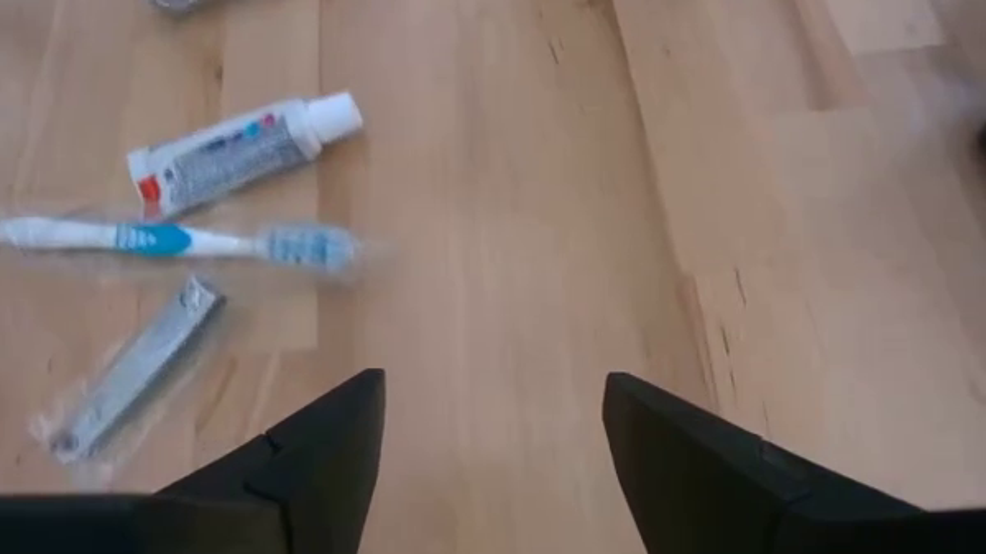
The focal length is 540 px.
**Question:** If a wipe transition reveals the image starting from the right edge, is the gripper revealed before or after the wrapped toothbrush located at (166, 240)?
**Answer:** before

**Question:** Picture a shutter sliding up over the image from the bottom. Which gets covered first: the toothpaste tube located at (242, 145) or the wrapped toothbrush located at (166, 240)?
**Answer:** the wrapped toothbrush

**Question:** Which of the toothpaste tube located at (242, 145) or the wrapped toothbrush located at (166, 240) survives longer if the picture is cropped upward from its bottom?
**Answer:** the toothpaste tube

